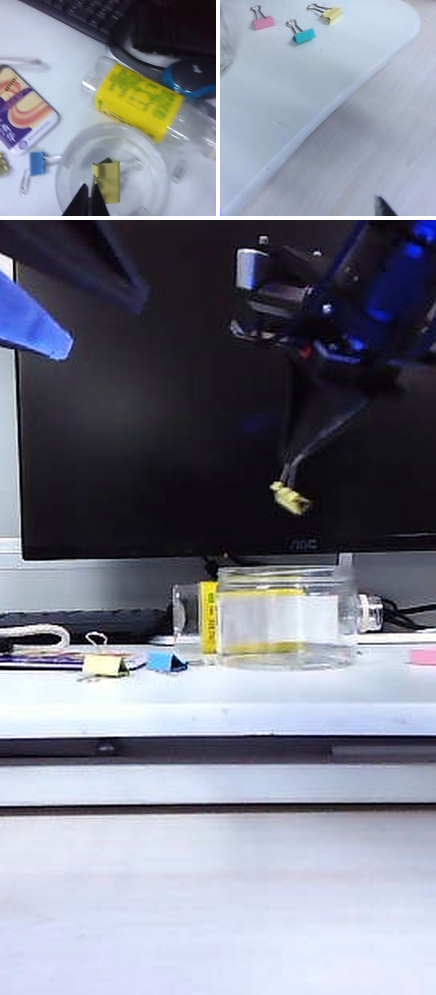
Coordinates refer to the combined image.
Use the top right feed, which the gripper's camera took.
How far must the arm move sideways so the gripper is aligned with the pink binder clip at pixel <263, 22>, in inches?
2.9 in left

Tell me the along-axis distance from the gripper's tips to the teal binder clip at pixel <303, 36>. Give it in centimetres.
28.9 cm

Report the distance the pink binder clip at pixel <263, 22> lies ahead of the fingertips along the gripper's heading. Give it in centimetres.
31.8 cm

